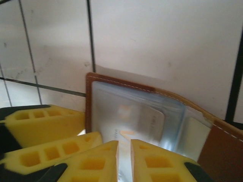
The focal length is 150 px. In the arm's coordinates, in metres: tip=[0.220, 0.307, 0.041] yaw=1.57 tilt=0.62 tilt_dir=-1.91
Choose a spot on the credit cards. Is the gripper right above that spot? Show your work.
Credit cards: at (150, 121)
Where the gripper would land: (137, 135)
Offset right in the picture ≈ 0.008 m
Offset up in the picture ≈ 0.012 m
Picture right, in the arm's axes = (cos(yaw), sin(yaw)) = (cos(1.57), sin(1.57)) = (0.001, 1.000)
Picture up, in the arm's axes = (-sin(yaw), cos(yaw)) = (-1.000, 0.001)
Move = offset right × picture right + offset up × picture up = 0.008 × (0.001, 1.000) + 0.012 × (-1.000, 0.001) = (-0.012, 0.008) m
Target = tip + move = (0.220, 0.307) + (-0.012, 0.008) = (0.208, 0.315) m
Length of the move = √((-0.012)² + 0.008²) = 0.014 m
Lined up (within 0.02 m)? 0.014 < 0.02, so yes
